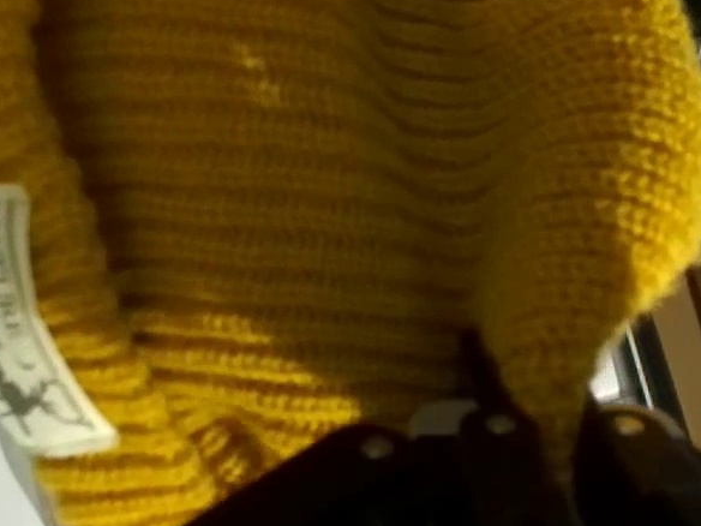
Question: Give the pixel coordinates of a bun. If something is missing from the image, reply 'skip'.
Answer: skip

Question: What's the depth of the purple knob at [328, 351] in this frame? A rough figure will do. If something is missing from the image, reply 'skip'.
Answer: skip

